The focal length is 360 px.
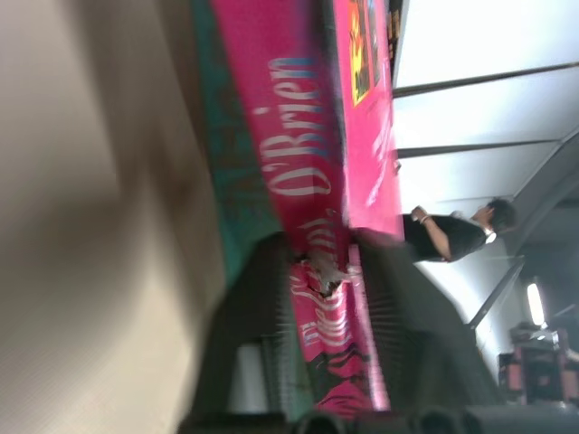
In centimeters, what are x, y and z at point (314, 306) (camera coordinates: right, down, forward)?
(0.8, 2.7, 10.9)

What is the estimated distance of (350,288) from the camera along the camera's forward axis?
0.104 metres

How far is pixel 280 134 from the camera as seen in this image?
3.10 inches

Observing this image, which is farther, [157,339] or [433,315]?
[157,339]

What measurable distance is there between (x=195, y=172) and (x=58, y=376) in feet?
0.282

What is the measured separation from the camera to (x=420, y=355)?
6.6 centimetres

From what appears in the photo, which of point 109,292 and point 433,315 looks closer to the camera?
point 433,315

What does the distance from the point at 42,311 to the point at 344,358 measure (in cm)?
8.9

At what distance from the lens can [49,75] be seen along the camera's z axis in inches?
3.22

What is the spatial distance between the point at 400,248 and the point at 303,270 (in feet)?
0.097

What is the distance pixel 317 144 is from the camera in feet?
0.262

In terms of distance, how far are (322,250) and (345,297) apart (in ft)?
0.065

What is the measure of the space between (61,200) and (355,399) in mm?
112

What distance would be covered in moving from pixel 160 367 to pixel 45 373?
1.79 inches

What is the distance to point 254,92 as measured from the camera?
7.5cm

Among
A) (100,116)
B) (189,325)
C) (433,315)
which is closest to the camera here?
(433,315)

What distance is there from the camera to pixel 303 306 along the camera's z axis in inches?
4.34

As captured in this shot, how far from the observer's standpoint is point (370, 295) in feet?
0.274

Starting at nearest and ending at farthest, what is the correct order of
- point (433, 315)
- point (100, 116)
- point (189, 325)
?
point (433, 315)
point (100, 116)
point (189, 325)

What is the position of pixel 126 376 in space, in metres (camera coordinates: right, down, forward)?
(-0.047, 0.046, 0.103)

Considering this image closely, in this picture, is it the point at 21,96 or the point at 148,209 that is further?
the point at 148,209

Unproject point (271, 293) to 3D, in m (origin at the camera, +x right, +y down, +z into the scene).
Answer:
(-0.004, 0.016, 0.077)

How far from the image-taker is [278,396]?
7.0cm
